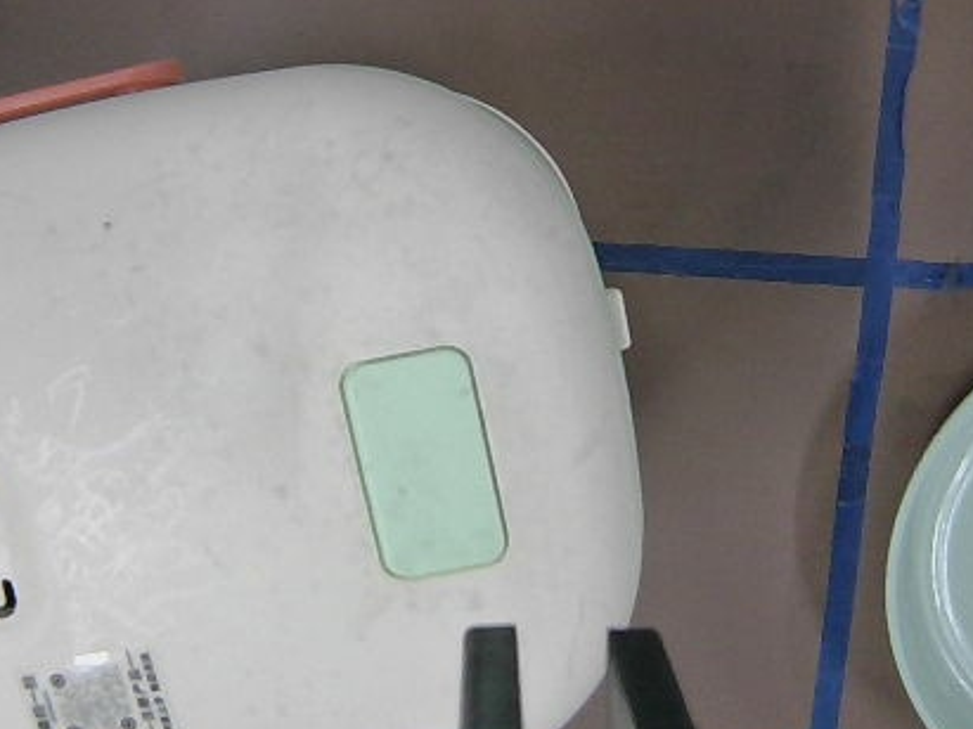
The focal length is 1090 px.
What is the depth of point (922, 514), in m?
0.379
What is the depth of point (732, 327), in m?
0.390
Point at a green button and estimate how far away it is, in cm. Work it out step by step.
Location: (413, 405)
Endpoints: (401, 356), (449, 571)
Size in pixels = sqrt((449 - 401)^2 + (571 - 356)^2) = 220 px
Actual size ≈ 4.4 cm
Depth = focal length * actual size / size in pixels = 1090 * 4.4 / 220 = 21.8 cm
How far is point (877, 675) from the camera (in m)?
0.408
